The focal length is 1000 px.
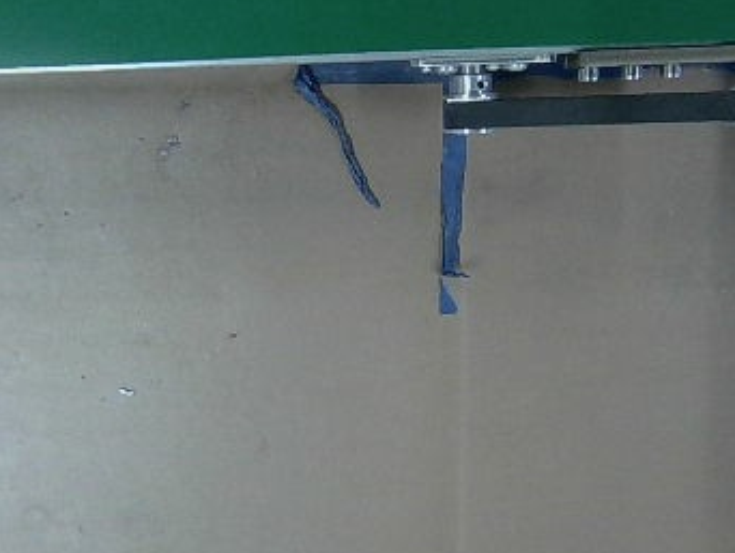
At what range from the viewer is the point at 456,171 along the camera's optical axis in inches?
16.50

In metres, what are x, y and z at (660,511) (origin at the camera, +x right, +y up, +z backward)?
(0.131, -0.105, -0.447)

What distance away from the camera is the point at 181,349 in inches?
16.94

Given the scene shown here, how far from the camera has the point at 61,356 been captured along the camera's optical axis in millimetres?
430

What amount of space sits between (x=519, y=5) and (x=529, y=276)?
0.129 m

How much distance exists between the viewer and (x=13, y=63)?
33.7 cm

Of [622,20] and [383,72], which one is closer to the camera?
[622,20]

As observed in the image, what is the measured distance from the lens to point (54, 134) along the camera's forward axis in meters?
0.413

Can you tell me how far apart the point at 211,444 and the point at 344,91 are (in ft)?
0.536

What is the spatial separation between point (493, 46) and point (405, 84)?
7.9 centimetres

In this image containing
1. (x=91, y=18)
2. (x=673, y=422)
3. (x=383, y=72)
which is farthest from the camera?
(x=673, y=422)

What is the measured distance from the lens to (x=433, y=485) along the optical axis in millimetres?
443

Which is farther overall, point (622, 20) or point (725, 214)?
point (725, 214)

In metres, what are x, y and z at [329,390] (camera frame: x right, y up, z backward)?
(-0.016, -0.050, -0.435)

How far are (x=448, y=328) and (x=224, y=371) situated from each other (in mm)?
99

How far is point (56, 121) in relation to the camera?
16.23 inches

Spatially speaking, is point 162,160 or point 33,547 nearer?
point 162,160

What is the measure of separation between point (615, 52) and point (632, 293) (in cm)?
12.7

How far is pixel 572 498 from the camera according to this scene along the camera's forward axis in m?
0.446

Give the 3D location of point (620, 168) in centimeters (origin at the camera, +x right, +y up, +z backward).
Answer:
(10.5, 4.5, -42.0)

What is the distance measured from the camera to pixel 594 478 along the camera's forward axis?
444mm

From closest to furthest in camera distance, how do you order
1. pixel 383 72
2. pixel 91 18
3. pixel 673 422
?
pixel 91 18 → pixel 383 72 → pixel 673 422

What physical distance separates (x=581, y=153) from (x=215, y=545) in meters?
0.234
